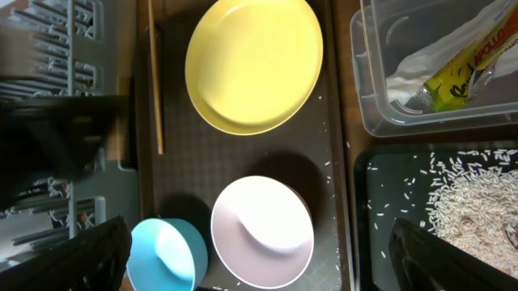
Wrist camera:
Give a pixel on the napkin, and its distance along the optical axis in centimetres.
(417,65), 24.3 centimeters
